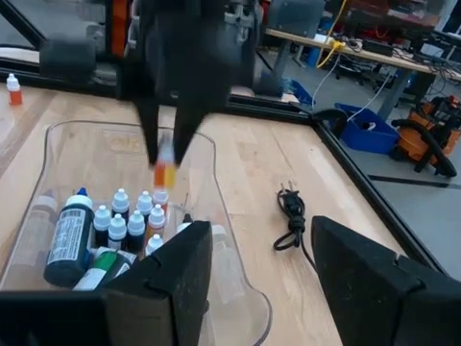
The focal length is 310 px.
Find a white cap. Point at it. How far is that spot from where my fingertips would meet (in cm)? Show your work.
Where the fingertips would meet: at (262, 229), depth ≈ 10.9 cm
White cap: at (136, 226), depth ≈ 31.7 cm
Ahead = object depth - fingertip depth = 31.7 - 10.9 = 20.8 cm
Right of the fingertips ≈ -10.8 cm
Down from the fingertips ≈ 3.3 cm
Straight-line distance = sqrt(ahead^2 + right^2 + down^2) = sqrt(20.8^2 + (-10.8)^2 + 3.3^2) = 23.7 cm
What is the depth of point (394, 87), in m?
2.931
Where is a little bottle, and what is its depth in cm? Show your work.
Position in the image: (14, 90)
Edges: (11, 73), (17, 105)
Apparent span = sqrt((17 - 11)^2 + (105 - 73)^2) = 33 px
True span ≈ 5.0 cm
Distance from the camera = focal length * true span / apparent span = 310 * 5.0 / 33 = 47.0 cm
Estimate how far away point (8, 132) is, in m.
0.438
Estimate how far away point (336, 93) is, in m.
3.510
